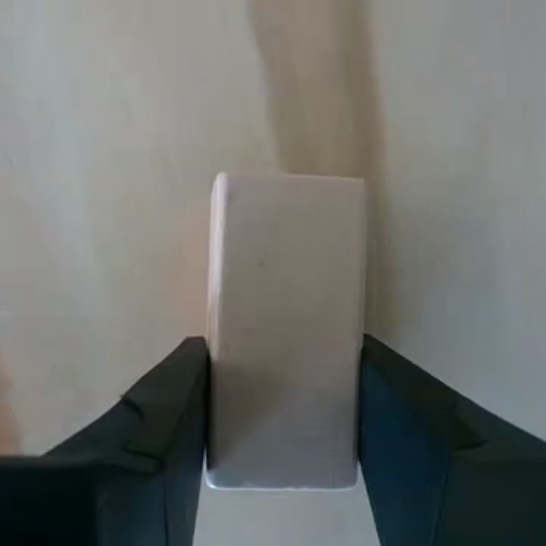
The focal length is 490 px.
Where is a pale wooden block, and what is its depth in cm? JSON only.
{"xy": [285, 293], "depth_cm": 9.0}
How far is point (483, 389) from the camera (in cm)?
12.4
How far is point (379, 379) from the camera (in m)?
0.084
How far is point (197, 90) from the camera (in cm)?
11.8
